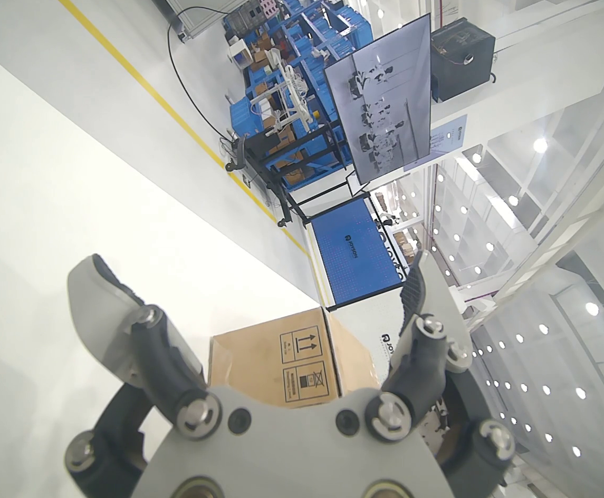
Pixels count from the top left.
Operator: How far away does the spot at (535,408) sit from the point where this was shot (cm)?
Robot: 557.4 centimeters
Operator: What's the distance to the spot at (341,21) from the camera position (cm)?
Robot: 373.7 centimeters
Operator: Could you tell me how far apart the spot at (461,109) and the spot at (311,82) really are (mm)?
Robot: 1909 millimeters
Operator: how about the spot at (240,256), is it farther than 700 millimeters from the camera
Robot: No
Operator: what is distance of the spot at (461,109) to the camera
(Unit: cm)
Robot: 299.4 centimeters
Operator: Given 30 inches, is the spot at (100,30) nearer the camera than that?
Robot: No
